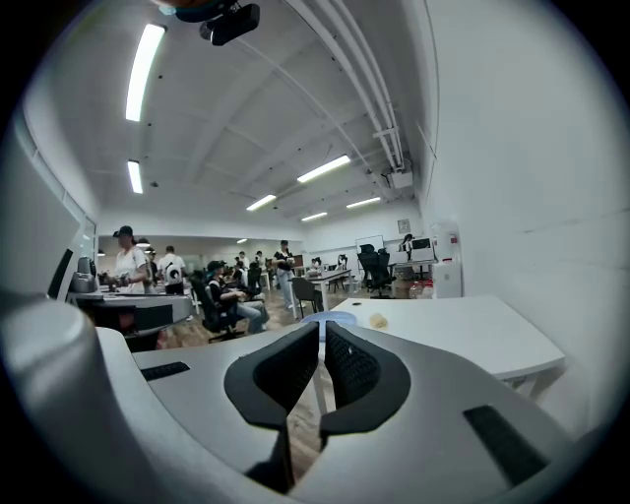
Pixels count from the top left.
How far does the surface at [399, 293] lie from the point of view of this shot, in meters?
3.20
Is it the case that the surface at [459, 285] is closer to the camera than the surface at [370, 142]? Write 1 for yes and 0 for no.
1
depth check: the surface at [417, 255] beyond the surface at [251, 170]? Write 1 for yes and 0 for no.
0
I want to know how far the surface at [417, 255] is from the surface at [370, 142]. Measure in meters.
2.68
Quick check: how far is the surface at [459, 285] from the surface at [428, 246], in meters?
2.10
